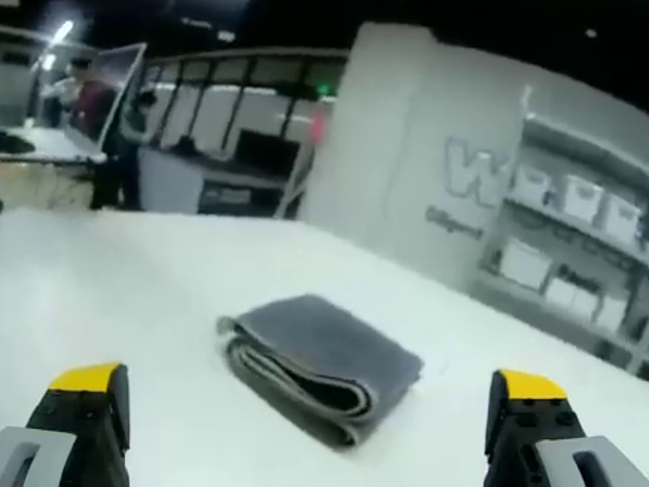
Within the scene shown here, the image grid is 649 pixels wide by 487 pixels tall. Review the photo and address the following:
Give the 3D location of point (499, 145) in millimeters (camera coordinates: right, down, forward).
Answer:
(1475, -790, 2253)

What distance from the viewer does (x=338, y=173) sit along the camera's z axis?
2848 millimetres

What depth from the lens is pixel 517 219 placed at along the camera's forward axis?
7.313ft

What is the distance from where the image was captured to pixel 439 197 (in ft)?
8.21

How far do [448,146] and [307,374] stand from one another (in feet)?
8.48

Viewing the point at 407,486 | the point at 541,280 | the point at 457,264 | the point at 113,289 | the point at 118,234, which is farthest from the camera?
the point at 457,264

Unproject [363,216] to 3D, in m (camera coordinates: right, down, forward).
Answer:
(0.353, -0.236, 2.791)

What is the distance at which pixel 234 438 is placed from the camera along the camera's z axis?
0.22m

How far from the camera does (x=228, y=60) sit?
4.05 m

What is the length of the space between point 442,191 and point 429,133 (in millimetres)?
514

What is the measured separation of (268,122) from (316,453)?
406.9 centimetres

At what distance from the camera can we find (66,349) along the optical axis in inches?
8.58

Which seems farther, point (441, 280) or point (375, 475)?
point (441, 280)

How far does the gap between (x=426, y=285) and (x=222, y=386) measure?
0.78 meters

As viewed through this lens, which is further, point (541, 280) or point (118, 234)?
point (541, 280)

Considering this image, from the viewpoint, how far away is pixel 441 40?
233.4 cm

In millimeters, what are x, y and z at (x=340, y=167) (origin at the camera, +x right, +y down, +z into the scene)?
(149, -694, 2839)

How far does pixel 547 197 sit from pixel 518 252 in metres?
0.47

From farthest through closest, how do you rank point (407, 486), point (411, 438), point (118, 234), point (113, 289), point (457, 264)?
point (457, 264) > point (118, 234) > point (113, 289) > point (411, 438) > point (407, 486)

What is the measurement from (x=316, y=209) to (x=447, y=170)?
1.25 meters

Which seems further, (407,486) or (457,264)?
(457,264)

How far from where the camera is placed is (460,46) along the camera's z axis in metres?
2.28

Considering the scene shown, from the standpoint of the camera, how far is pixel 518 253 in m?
1.98
